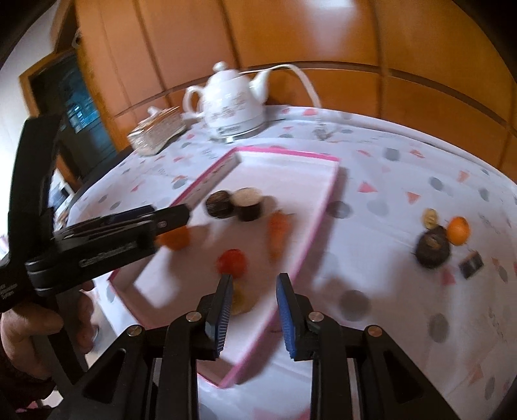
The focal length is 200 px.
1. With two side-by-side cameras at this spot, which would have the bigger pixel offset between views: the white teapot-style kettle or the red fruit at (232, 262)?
the red fruit
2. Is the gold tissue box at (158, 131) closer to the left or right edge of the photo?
left
